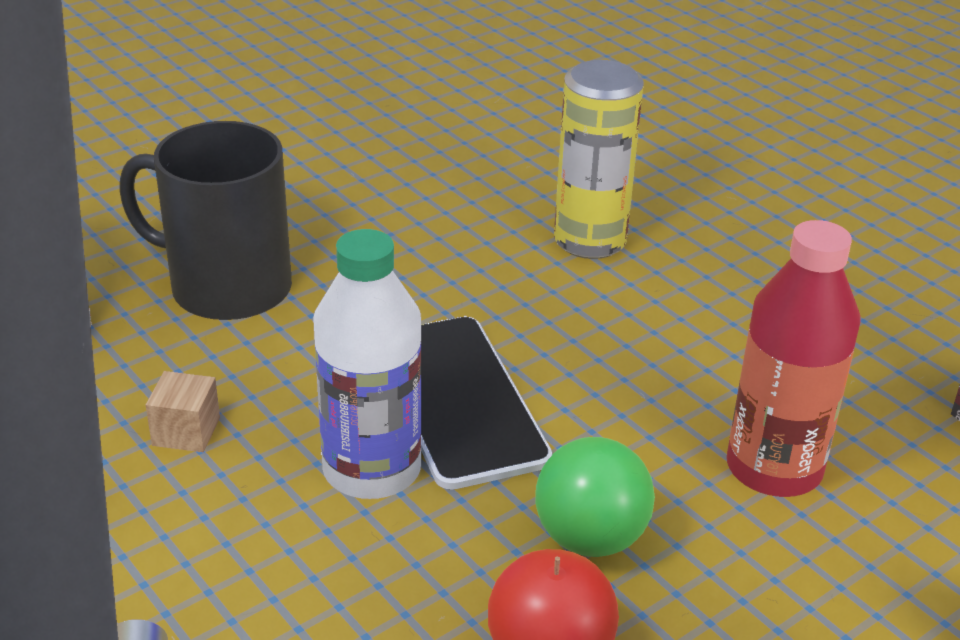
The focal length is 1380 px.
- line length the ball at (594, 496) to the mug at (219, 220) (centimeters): 31.4
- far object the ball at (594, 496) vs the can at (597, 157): can
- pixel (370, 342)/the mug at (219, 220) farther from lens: mug at (219, 220)
